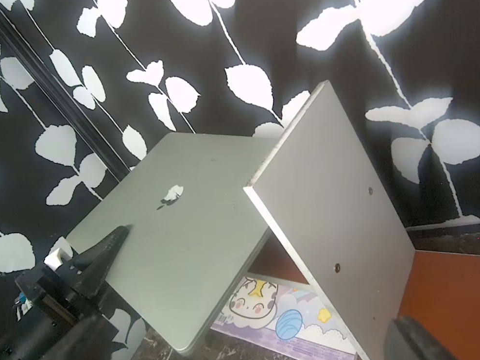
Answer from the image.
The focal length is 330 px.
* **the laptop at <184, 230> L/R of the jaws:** left
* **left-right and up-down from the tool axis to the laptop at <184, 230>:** 59 millimeters left, 123 millimeters down
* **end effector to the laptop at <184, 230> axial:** 189 millimeters
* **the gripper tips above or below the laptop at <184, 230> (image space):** below
